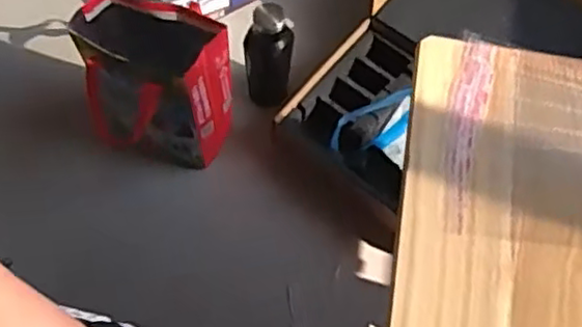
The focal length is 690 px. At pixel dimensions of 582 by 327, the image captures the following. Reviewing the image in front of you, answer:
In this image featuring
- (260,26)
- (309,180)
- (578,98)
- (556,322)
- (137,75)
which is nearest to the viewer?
(556,322)

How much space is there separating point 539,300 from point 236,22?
88.2 centimetres

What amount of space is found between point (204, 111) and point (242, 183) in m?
0.206

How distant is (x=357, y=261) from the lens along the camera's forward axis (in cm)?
108.4

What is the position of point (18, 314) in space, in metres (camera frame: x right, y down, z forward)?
(-0.121, 0.066, 0.304)

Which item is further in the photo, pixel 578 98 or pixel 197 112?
pixel 197 112

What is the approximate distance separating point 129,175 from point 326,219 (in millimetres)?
336

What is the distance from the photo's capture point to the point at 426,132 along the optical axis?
0.590 metres

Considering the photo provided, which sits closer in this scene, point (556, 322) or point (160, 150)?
point (556, 322)

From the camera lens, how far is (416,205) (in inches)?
22.06

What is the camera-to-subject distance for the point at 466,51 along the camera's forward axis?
63.2 centimetres

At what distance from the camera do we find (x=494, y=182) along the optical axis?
1.890 feet

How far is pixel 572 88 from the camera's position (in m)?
0.620

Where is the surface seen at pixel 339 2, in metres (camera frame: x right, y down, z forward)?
(0.091, -0.299, 1.296)

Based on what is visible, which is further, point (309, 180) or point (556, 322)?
point (309, 180)

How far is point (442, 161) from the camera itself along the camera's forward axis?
22.85 inches

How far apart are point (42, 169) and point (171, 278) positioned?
28.9 centimetres

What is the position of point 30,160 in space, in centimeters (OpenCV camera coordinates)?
(-43.8, -0.5, 115.9)

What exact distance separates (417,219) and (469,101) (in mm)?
126

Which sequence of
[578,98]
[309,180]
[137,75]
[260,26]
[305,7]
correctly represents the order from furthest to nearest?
[305,7] → [309,180] → [260,26] → [137,75] → [578,98]

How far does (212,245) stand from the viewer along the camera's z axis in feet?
3.751

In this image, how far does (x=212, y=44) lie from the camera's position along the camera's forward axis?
91.9 cm

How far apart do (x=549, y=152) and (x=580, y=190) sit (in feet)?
0.132
